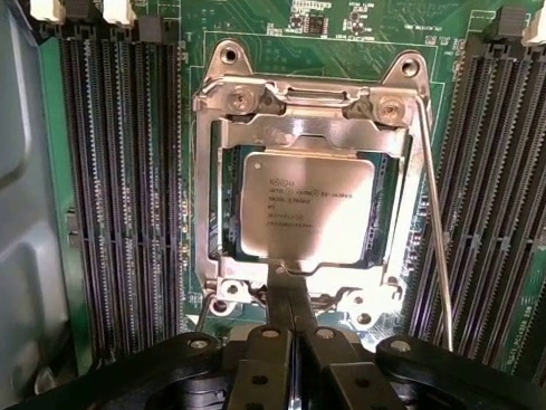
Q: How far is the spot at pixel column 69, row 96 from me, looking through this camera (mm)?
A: 138 mm
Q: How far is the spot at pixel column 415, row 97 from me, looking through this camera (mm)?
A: 135 mm
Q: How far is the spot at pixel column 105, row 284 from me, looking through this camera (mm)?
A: 169 mm
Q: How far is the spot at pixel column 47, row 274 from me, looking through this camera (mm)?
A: 164 mm
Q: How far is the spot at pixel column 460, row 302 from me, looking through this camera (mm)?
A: 166 mm
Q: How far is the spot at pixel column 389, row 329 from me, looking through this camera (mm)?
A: 174 mm
